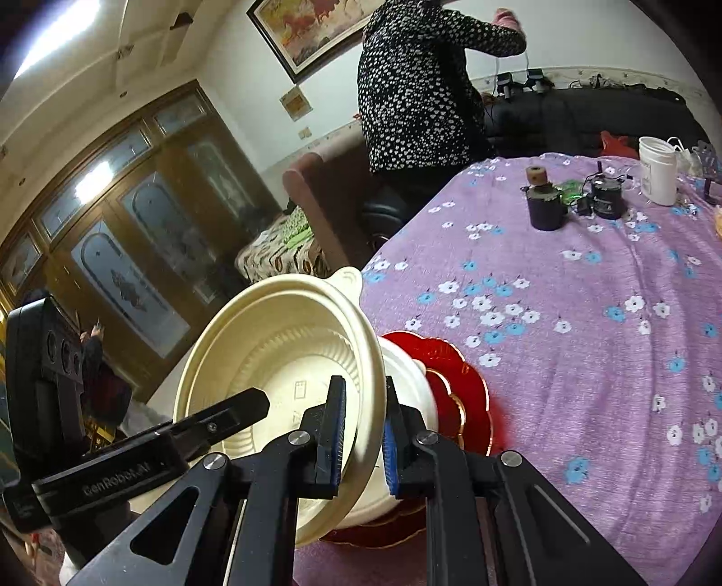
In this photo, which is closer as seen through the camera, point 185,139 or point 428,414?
point 428,414

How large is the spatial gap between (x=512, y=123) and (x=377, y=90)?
863mm

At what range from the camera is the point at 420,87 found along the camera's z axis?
55.4 cm

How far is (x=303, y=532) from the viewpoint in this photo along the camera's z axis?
3.11 inches

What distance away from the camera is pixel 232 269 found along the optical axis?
8.826ft

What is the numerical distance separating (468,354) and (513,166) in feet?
1.777

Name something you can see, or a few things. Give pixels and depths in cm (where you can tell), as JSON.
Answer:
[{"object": "white jar", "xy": [659, 171]}, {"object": "purple flowered tablecloth", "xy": [587, 361], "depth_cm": 19.1}, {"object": "white bowl", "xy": [406, 379], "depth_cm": 17.8}, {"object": "dark cup", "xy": [546, 208], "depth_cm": 31.4}]

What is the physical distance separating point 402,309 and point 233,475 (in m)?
0.321

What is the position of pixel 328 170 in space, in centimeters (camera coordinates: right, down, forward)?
(-14.2, -71.6, 127.0)

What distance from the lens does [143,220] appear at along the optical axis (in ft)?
6.902

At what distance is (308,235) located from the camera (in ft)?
6.048

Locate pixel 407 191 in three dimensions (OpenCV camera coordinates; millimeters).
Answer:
(154, -367, 780)

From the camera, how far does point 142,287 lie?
221.1 centimetres

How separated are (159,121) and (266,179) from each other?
160.4cm

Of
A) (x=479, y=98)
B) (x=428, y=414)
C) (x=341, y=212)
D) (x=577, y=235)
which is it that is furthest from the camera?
(x=341, y=212)

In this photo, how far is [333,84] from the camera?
1.611 m

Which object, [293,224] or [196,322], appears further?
[196,322]

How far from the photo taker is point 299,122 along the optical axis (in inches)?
82.66
